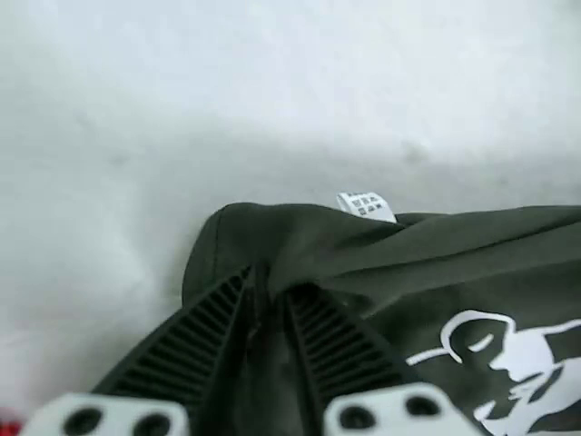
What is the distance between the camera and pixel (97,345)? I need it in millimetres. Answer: 219
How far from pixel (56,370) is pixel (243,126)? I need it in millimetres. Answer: 170
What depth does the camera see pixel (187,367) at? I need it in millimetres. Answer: 89
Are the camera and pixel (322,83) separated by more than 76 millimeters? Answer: Yes
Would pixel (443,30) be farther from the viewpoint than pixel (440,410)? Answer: Yes
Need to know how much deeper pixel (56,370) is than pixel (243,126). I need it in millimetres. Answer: 46
